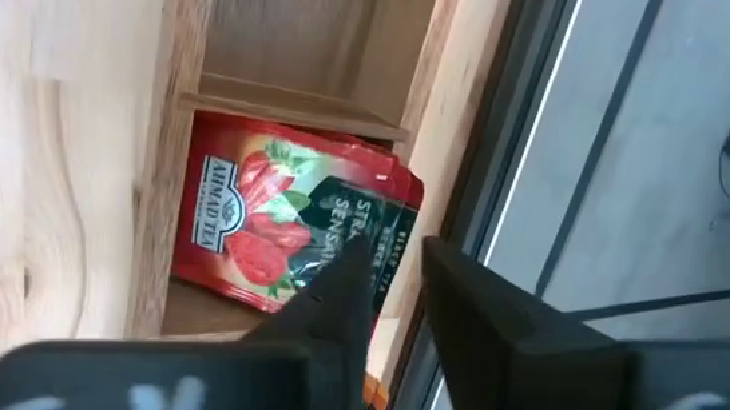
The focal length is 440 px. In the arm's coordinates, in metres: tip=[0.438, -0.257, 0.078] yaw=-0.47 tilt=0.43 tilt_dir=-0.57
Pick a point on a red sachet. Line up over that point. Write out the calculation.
Red sachet: pixel (277, 230)
Going straight down, the gripper lands at: (347, 203)
Error right in the picture ~ -0.021 m
Error up in the picture ~ -0.010 m
Picture right, in the arm's axes = (cos(yaw), sin(yaw)) = (cos(-0.47), sin(-0.47)) = (0.892, -0.453)
Picture up, in the arm's axes = (-sin(yaw), cos(yaw)) = (0.453, 0.892)
Move = error right * picture right + error up * picture up = -0.021 * (0.892, -0.453) + (-0.010) * (0.453, 0.892) = (-0.023, 0.001) m
Target = tip + move = (0.438, -0.257) + (-0.023, 0.001) = (0.415, -0.256) m
Distance to move = sqrt((-0.023)**2 + 0.001**2) = 0.023 m
Lined up before moving (within 0.02 m)? 0.023 >= 0.02, so no
